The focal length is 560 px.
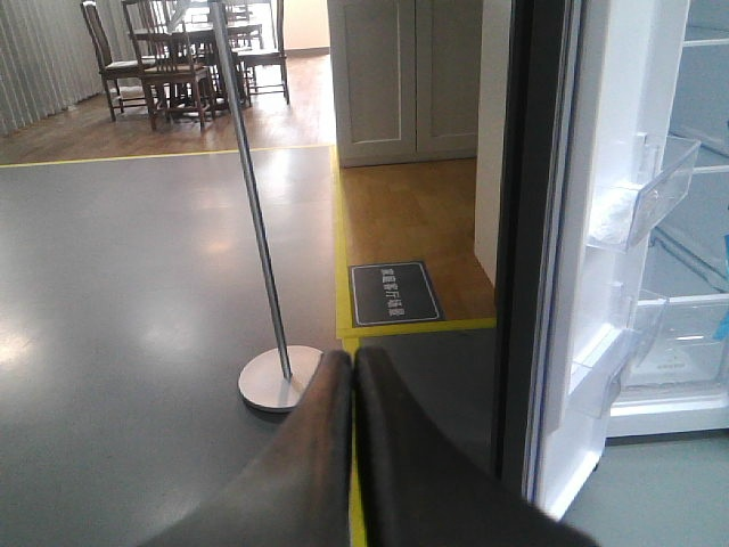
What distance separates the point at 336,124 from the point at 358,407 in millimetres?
3297

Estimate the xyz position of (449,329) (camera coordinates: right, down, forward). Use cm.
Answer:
(31.8, 24.7, 177.5)

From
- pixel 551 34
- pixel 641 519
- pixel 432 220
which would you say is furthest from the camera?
pixel 432 220

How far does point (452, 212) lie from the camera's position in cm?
263.3

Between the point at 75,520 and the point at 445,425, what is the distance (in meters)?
0.87

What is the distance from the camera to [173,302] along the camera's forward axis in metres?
2.10

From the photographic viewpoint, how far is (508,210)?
75.4cm

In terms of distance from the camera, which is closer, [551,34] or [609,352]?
[551,34]

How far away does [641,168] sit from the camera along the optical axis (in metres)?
0.89

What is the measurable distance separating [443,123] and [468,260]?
1382mm

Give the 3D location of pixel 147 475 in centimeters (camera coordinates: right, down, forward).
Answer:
(-47.7, 53.2, 135.1)

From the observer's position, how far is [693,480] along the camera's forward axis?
118.7 cm

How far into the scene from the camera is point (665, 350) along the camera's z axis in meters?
1.11

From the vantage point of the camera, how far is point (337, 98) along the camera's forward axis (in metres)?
3.24

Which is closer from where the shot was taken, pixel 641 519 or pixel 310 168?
pixel 641 519

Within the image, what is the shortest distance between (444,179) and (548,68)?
8.016ft

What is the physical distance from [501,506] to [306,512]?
22mm

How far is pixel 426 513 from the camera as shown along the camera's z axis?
63 millimetres

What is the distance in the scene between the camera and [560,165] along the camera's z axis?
2.239ft

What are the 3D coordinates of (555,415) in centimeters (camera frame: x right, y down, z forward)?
(30.5, 24.1, 83.5)

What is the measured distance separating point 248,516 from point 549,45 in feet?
2.20

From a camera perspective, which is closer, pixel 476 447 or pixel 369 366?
pixel 369 366

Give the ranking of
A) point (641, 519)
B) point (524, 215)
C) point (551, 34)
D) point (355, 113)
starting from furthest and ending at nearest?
1. point (355, 113)
2. point (641, 519)
3. point (524, 215)
4. point (551, 34)
